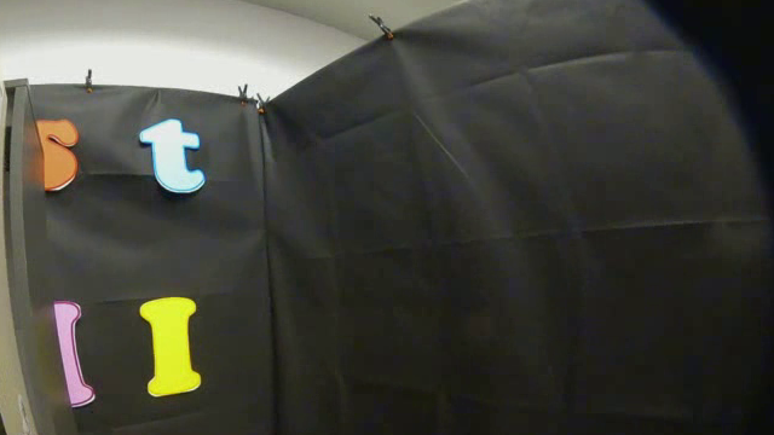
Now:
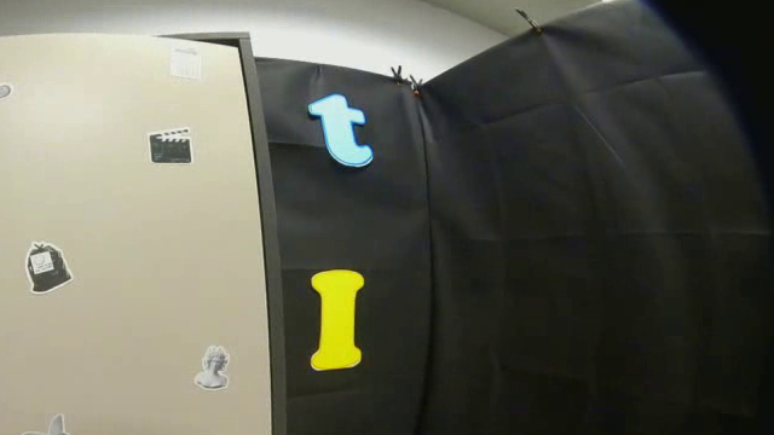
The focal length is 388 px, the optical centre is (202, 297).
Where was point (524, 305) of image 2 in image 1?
[362, 321]
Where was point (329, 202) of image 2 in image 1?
[158, 230]
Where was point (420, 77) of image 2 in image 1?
[267, 95]
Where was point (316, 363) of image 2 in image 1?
[153, 389]
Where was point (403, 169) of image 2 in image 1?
[239, 191]
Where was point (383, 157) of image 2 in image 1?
[219, 180]
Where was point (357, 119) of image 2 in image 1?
[191, 143]
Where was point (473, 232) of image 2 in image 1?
[308, 251]
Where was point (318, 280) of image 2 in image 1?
[147, 309]
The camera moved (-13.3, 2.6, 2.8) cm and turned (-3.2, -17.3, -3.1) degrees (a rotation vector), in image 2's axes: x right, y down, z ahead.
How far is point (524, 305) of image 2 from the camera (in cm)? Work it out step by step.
In image 1: (362, 321)
Lens distortion: too large to triangulate
Estimated depth ~ 64.6 cm
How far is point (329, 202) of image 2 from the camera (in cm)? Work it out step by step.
In image 1: (158, 230)
Lens distortion: too large to triangulate
Estimated depth ~ 92.2 cm
